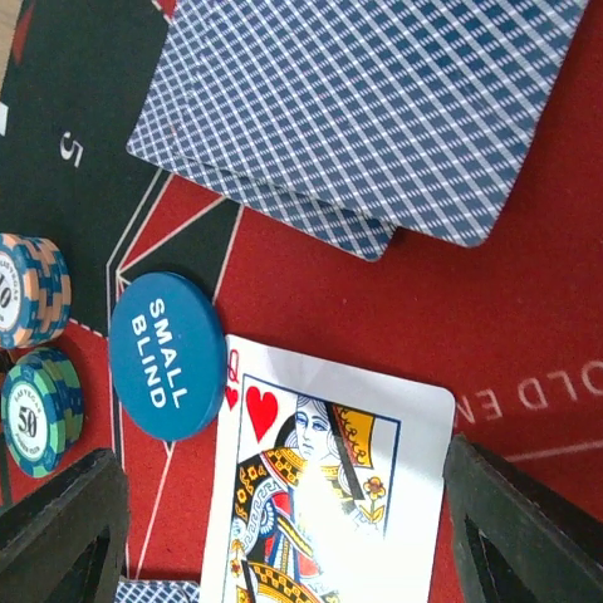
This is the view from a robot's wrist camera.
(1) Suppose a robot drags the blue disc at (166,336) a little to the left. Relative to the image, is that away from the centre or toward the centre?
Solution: away from the centre
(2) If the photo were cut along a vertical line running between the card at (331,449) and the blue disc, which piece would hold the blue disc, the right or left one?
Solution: left
